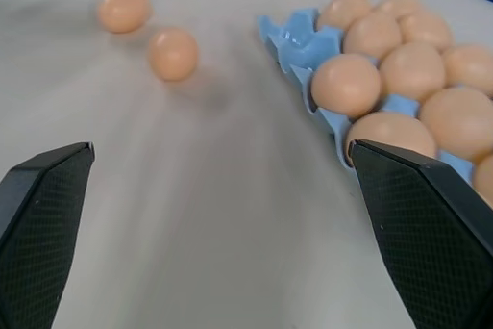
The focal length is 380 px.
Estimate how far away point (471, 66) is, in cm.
24.6
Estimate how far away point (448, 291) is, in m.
0.064
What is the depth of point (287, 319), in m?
0.166
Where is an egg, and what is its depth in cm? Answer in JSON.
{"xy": [461, 117], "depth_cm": 20.8}
